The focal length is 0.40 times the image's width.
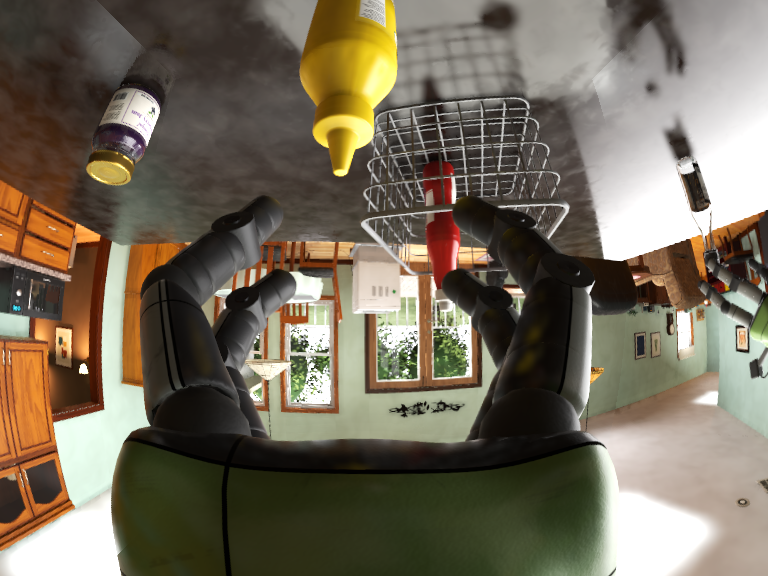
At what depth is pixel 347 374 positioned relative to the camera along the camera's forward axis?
14.630 ft

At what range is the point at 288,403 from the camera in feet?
14.210

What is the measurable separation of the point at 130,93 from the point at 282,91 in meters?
0.182

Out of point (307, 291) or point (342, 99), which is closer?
point (342, 99)

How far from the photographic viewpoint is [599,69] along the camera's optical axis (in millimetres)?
216

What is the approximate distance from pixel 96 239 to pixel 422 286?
5.112 m

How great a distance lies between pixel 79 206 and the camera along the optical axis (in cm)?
45.4

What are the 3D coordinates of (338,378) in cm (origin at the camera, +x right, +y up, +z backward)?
(-67.8, -134.8, -443.1)

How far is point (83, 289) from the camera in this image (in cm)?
297.0

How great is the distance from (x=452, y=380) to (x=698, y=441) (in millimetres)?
4194

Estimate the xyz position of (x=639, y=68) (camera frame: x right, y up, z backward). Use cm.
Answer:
(28.0, 24.1, -19.2)

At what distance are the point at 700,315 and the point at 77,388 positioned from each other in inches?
577.07

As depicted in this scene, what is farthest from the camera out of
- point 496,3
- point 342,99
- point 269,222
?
point 496,3

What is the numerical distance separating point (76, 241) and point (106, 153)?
15.771ft

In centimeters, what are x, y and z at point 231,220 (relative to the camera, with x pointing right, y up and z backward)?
(-5.3, 2.4, -9.7)

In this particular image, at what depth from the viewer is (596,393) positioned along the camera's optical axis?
499.5 centimetres

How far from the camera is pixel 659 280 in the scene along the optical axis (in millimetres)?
3355

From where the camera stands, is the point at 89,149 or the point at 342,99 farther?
the point at 89,149

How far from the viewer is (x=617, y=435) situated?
3.614 metres

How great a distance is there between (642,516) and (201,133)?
366.8cm

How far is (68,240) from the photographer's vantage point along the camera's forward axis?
1345mm

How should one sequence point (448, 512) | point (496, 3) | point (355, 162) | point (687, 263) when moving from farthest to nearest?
point (687, 263), point (355, 162), point (496, 3), point (448, 512)

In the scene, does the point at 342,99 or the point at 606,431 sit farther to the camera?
the point at 606,431
